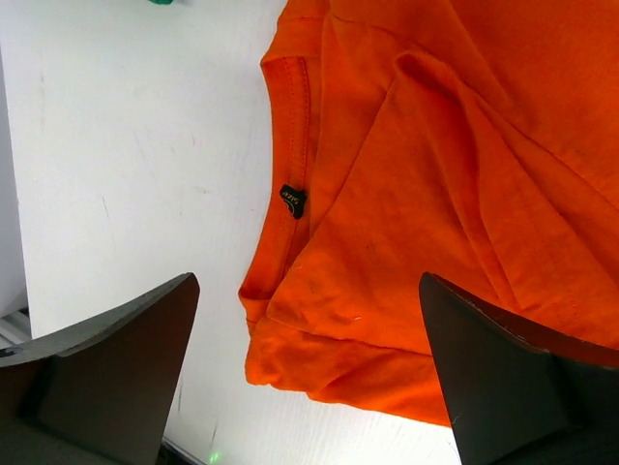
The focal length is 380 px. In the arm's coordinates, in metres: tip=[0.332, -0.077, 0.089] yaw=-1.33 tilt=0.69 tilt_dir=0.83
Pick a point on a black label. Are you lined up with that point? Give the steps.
Black label: pixel (292, 200)
Spot straight below the gripper: (359, 234)
Gap right in the image ≈ -0.041 m
Gap up in the image ≈ 0.015 m
Image right, in the arm's axes = (cos(yaw), sin(yaw)) = (cos(-1.33), sin(-1.33)) = (0.238, -0.971)
Image up, in the arm's axes = (-sin(yaw), cos(yaw)) = (0.971, 0.238)
Move = gap right × image right + gap up × image up = -0.041 × (0.238, -0.971) + 0.015 × (0.971, 0.238) = (0.005, 0.043) m
Goal = tip + move = (0.332, -0.077) + (0.005, 0.043) = (0.337, -0.034) m
Distance to move = √(0.005² + 0.043²) = 0.043 m
Lined up (within 0.02 m)? 0.043 ≥ 0.02, so no
